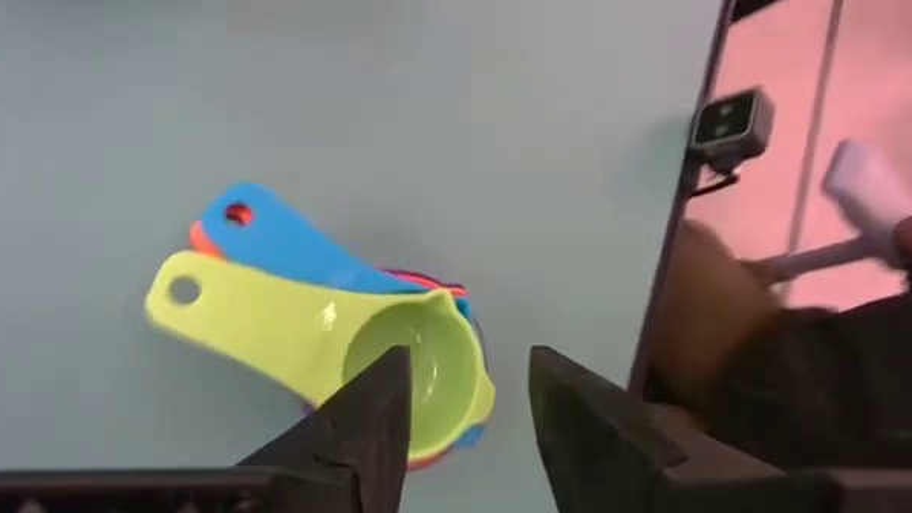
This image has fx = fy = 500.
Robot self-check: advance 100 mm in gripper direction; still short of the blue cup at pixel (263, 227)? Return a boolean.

false

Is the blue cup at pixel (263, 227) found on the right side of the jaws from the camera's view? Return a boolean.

false

